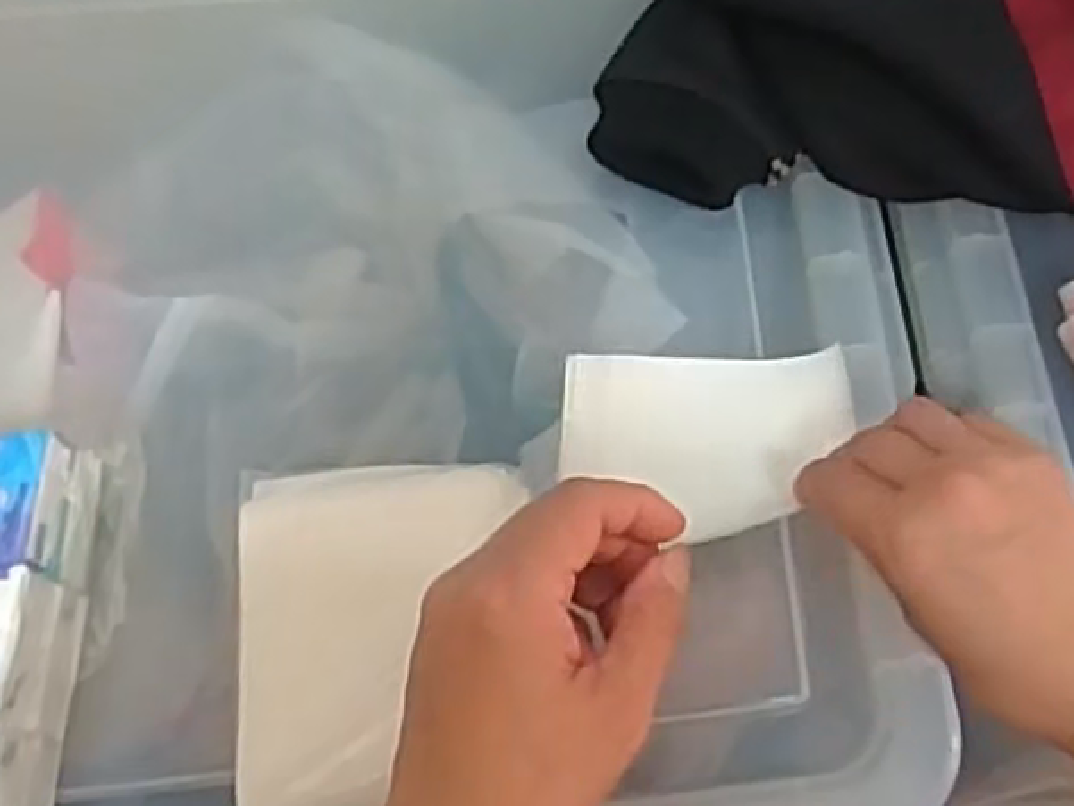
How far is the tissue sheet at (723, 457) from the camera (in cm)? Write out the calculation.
Endpoints: (557, 439), (856, 430)
Real size ≈ 12.1 cm
Size in pixels = √((856 - 557)² + (439 - 430)²) = 299 px
Focal length ≈ 1180 px
Distance from the camera = focal length × real size / size in pixels = 1180 × 12.1 / 299 = 47.8 cm
